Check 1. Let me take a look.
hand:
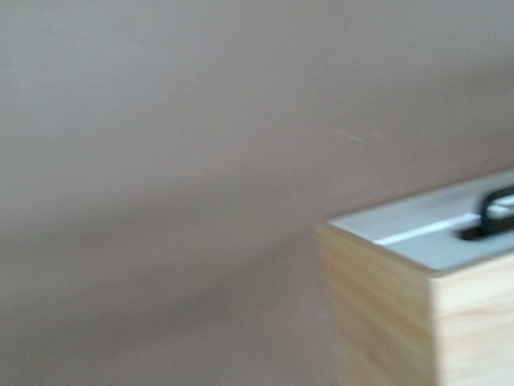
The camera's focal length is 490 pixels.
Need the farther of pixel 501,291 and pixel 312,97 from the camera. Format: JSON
{"estimate": "pixel 312,97"}
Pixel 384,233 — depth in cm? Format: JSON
{"estimate_cm": 48.5}
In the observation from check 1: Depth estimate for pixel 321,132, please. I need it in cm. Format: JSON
{"estimate_cm": 52.8}
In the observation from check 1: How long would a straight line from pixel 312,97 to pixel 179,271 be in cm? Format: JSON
{"estimate_cm": 22.8}
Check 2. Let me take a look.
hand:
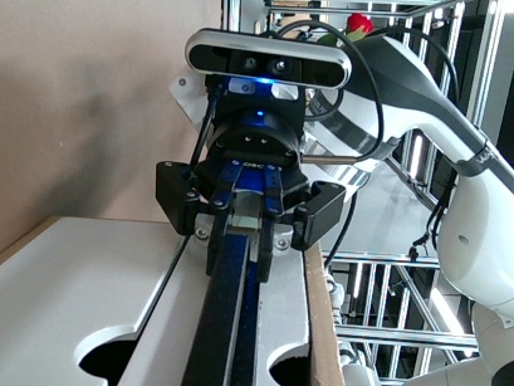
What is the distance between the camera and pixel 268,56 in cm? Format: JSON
{"estimate_cm": 32.5}
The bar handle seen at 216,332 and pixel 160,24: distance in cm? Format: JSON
{"estimate_cm": 62.4}
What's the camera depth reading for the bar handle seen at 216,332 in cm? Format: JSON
{"estimate_cm": 16.2}
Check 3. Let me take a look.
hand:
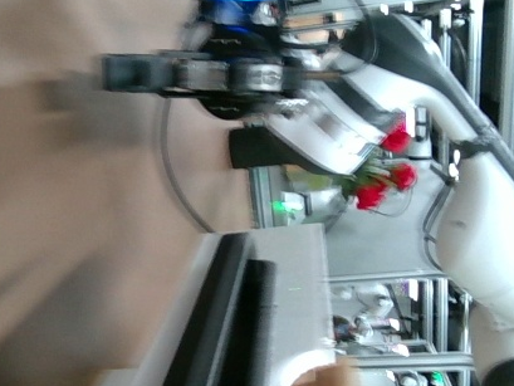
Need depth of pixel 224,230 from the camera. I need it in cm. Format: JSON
{"estimate_cm": 104.0}
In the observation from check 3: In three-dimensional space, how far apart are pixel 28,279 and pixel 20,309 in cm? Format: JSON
{"estimate_cm": 2.1}
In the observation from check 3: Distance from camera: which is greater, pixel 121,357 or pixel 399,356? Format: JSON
{"estimate": "pixel 399,356"}
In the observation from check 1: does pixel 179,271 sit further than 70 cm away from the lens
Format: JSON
{"estimate": false}
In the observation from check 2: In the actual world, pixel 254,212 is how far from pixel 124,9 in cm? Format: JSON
{"estimate_cm": 34.7}
